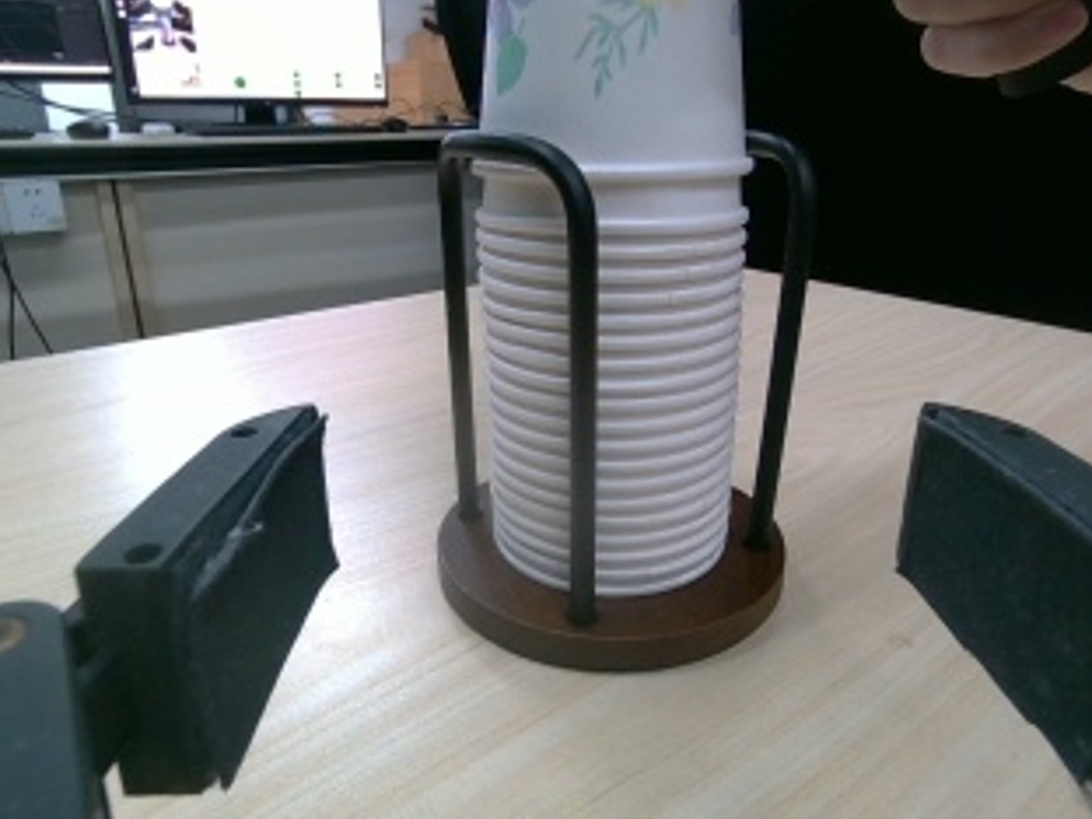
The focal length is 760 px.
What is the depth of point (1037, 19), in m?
0.196
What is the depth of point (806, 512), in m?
0.274
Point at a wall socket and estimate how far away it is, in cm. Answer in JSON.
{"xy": [22, 204], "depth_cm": 128.4}
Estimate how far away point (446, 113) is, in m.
2.205
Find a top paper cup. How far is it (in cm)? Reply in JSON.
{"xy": [614, 50], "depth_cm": 16.6}
